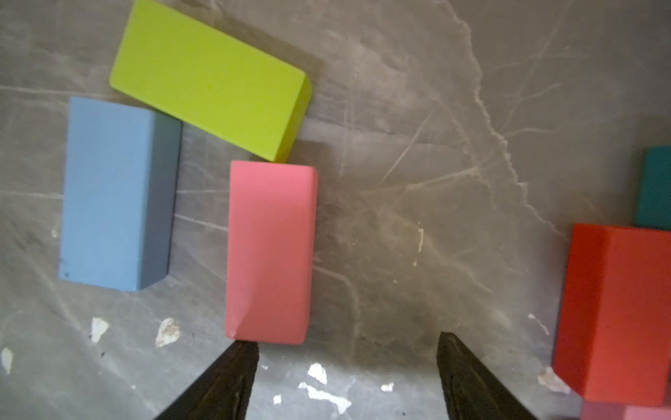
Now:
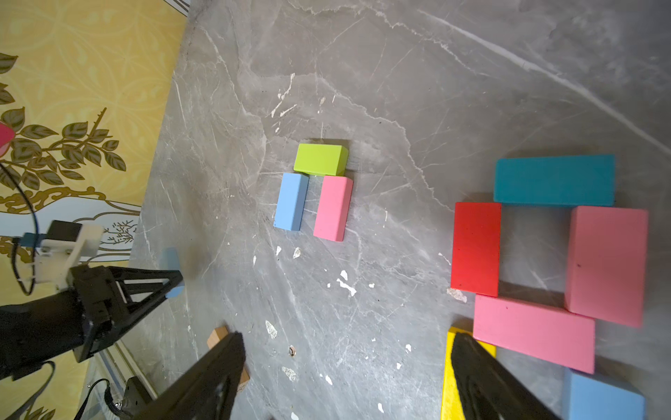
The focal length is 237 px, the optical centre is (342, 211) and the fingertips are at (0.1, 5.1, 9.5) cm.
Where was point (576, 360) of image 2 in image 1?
out of view
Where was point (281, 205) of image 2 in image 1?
[84, 210]
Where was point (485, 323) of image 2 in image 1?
out of view
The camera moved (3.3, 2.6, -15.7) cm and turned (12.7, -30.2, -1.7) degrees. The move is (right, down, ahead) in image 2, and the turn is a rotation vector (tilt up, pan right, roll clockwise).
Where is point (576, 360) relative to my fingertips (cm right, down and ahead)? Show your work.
Same point in image 1: out of view, so can't triangulate
Estimated depth ≈ 13.5 cm
Right of the camera ≈ 13.4 cm
Down from the camera ≈ 8.0 cm
Offset = (right, down, depth) - fingertips = (13.4, 8.0, 13.5) - (0.1, 5.1, 9.5) = (13.3, 2.9, 4.0) cm
Between the fingers? no
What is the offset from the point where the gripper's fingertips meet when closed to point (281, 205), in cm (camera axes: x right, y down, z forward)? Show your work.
Same point in image 1: (84, 210)
Lens distortion: small
With the camera's turn undone = (84, 210) rotated by (-12.7, 30.2, 1.7) degrees = (266, 253)
Parallax in y = 253 - 205 = 48 px
Pixels from centre = 253 - 211 = 42 px
Depth = (focal length × move down - pixels from centre × move ahead) / parallax = (237 × 2.6 - 42 × (-15.7)) / 48 = (616.2 - (-659.4)) / 48 = 1275.6 / 48 = 26.6 cm
Right of the camera = (x - centre x) × depth / focal length = (281 - 342) × 26.6 / 237 = -6.8 cm
Down from the camera = (y - centre y) × depth / focal length = (205 - 211) × 26.6 / 237 = -0.7 cm
Offset = (right, down, depth) - fingertips = (-6.8, -0.7, 26.6) - (0.1, 5.1, 9.5) = (-6.9, -5.8, 17.1) cm
Between the fingers? no
